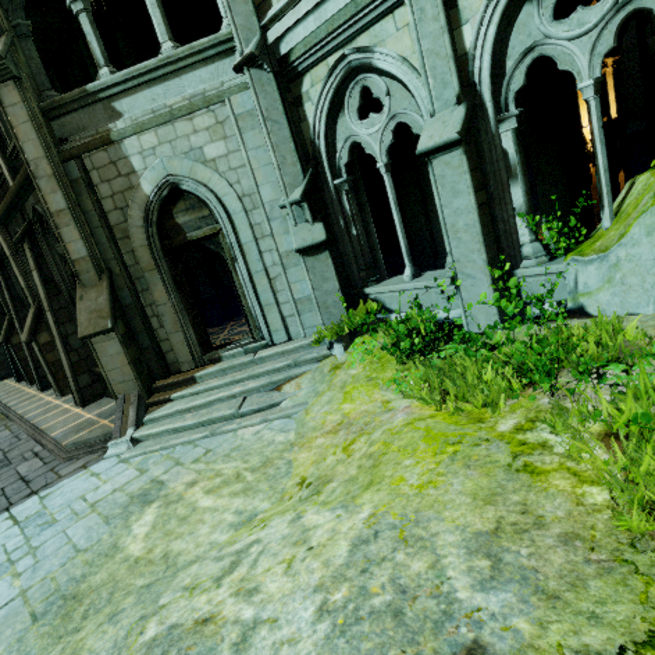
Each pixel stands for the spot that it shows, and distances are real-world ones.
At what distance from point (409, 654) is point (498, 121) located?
6.57 meters

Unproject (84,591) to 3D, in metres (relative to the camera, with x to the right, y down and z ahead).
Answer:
(-2.77, 3.00, 4.72)

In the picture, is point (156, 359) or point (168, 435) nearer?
point (168, 435)

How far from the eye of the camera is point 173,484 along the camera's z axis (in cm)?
653

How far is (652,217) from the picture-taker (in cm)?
533

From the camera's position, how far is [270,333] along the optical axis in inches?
383

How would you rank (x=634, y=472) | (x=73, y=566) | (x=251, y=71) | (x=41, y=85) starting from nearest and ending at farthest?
(x=634, y=472) < (x=73, y=566) < (x=251, y=71) < (x=41, y=85)

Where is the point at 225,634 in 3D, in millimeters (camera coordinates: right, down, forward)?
(-712, 2133, 2965)

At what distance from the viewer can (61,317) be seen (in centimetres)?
1086

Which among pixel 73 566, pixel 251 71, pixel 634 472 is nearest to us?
pixel 634 472

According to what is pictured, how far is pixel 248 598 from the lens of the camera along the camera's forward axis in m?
3.27

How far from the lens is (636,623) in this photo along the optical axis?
2.29 meters

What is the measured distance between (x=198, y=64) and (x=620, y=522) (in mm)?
9573

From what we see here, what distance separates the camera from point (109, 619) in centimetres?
401

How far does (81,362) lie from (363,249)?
7852 millimetres

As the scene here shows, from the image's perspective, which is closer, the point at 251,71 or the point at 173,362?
the point at 251,71

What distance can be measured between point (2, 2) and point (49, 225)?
429 cm

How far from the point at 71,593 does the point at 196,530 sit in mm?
1509

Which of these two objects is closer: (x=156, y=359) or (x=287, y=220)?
(x=287, y=220)

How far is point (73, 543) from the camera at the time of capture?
226 inches

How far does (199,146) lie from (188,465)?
6112 millimetres

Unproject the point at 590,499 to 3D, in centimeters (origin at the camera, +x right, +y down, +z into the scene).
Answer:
(181, 121, 323)

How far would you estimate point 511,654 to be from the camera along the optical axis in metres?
2.31
